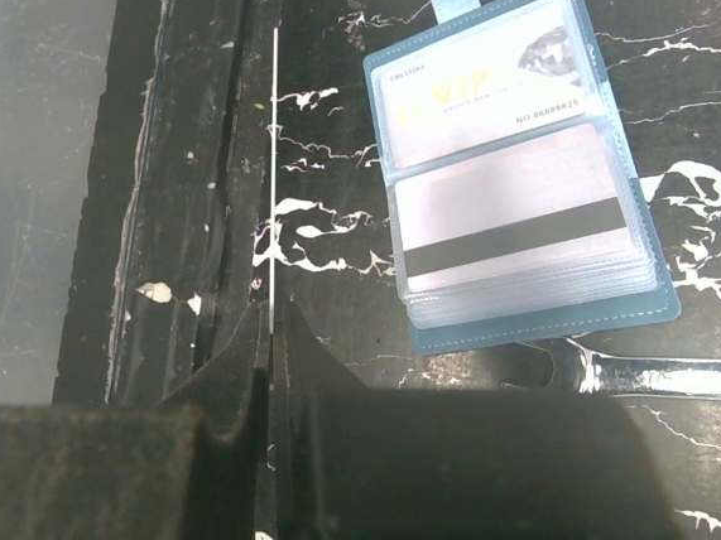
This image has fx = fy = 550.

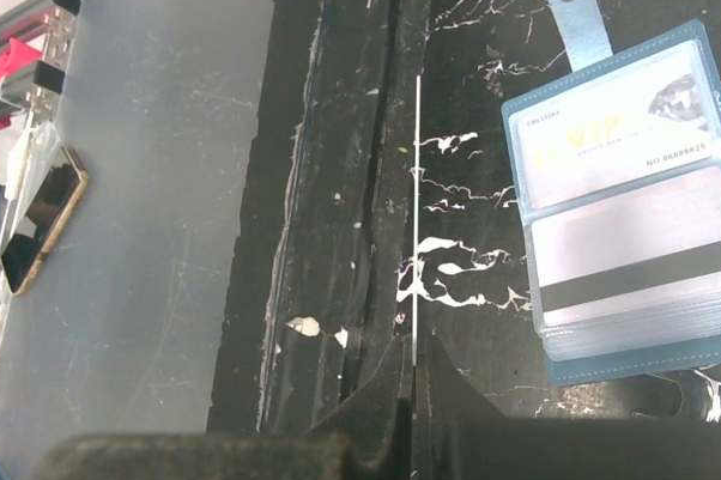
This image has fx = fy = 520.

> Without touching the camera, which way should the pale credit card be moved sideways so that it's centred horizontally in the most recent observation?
left
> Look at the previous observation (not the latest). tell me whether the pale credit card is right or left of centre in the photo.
right
